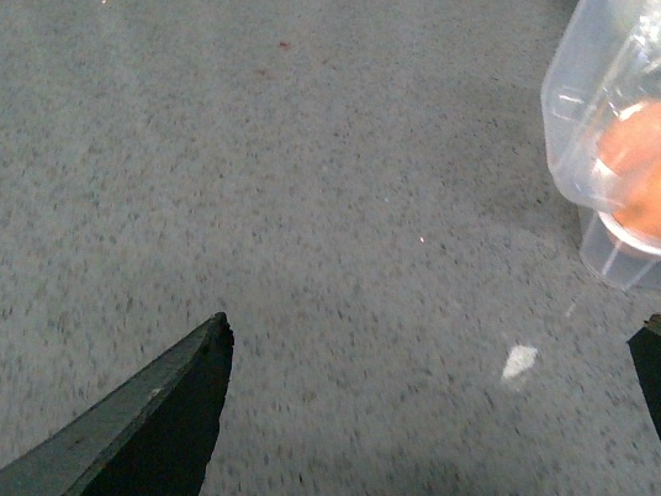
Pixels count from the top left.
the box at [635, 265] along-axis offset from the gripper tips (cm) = 11.0
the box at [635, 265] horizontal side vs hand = right
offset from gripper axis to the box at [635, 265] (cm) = right by 10.6 and down by 5.8
